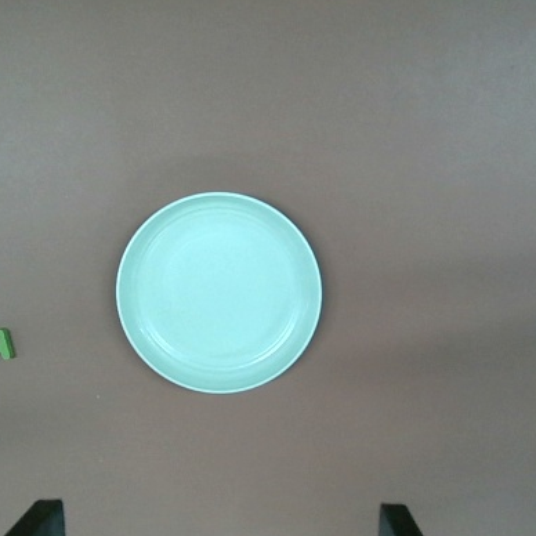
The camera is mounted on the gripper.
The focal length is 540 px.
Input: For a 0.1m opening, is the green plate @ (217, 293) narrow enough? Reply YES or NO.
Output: NO
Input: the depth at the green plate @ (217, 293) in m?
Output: About 0.538m
